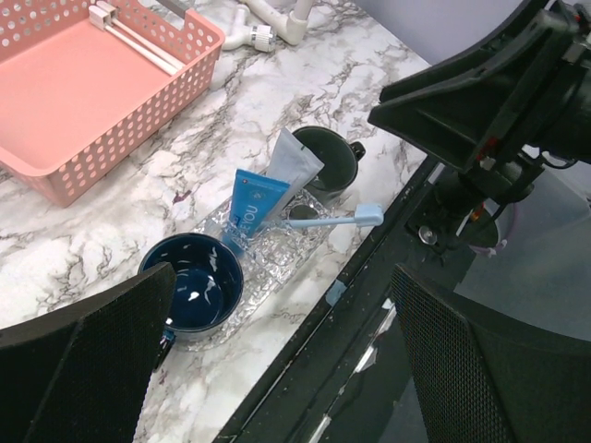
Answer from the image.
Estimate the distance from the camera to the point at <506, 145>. ~23.7 centimeters
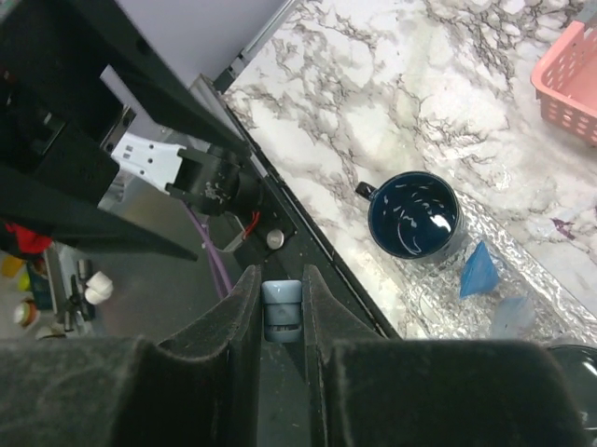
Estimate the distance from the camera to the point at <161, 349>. ~4.1 centimeters
